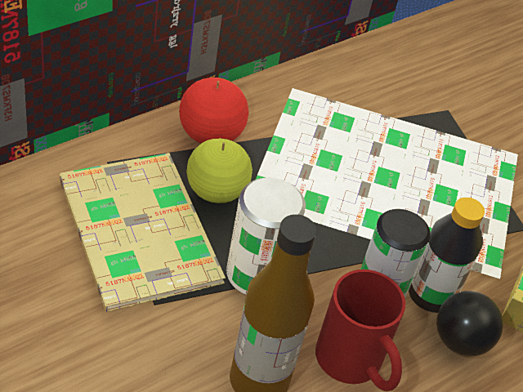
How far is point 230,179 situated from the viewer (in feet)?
3.477

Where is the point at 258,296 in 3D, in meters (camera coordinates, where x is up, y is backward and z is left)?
(-0.086, -0.839, 0.002)

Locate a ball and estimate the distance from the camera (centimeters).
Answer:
(469, 323), 96.7 centimeters

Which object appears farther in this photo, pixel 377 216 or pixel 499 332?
pixel 377 216

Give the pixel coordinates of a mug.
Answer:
[356,342]

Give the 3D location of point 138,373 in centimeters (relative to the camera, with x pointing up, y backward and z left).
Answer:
(-17.3, -94.6, 11.9)

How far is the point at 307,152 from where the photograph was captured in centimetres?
117.9

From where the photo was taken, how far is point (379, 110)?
1250 mm

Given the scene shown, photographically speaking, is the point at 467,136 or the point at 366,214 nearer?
the point at 366,214

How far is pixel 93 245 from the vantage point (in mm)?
1027

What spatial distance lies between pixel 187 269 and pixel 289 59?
0.810 meters

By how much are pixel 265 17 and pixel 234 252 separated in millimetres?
734

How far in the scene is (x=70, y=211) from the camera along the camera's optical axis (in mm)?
1066

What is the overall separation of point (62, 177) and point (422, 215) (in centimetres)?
41.4

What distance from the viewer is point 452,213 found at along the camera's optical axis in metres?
0.966

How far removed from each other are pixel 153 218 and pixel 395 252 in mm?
281

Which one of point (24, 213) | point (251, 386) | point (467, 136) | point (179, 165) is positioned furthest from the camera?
point (467, 136)

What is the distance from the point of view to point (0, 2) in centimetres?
128.0

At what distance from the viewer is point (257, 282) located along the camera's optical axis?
2.764 ft
